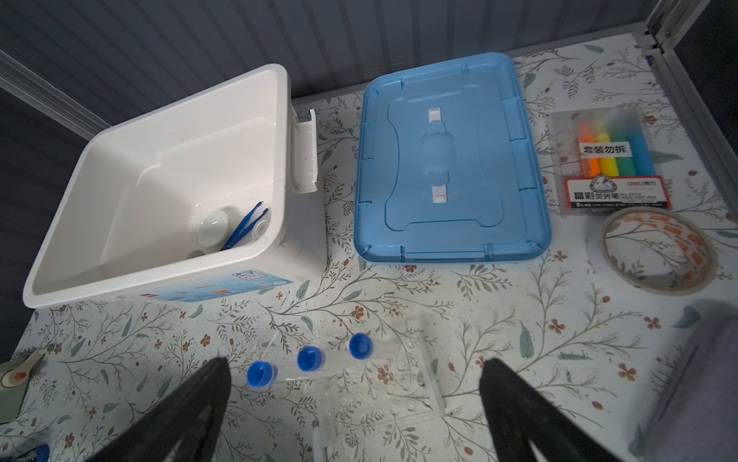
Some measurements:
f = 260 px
Measuring the blue lid near (447, 160)'s sideways offset from the gripper along the camera's right-to-left axis, is it positive or negative?
Negative.
Which side of the image, left or right, is nearer to the white bin near (139, 275)?
Left.
Which side of the gripper, right or left, faces toward the dark blue tweezers near (244, 231) in the camera image?
Left.
As a diptych made by cutting this image in two, which panel shows the part of the white bin near (139, 275), left or right?
Left.
If a reach ended at the blue lid near (447, 160) instead of the dark blue tweezers near (244, 231), which way must the arm go to fix it, right or left?
Left.
